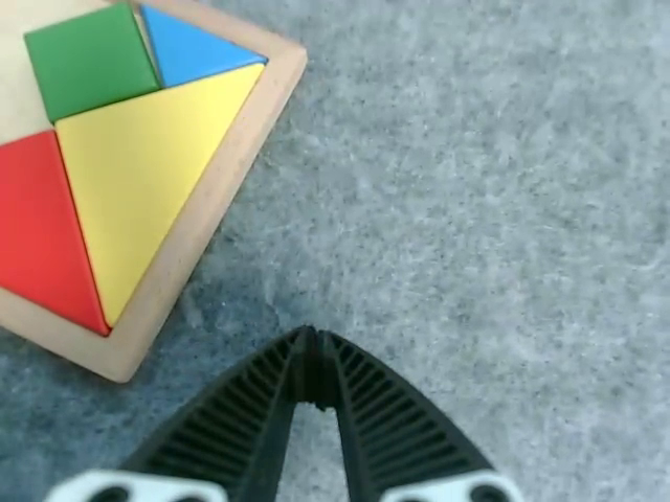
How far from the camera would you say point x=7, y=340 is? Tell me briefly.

It's 138 mm away.

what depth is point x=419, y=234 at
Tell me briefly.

It's 152 mm away.

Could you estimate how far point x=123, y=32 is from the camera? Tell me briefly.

I'd estimate 155 mm.

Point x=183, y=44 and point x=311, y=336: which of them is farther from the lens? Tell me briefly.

Point x=183, y=44 is the farther one.

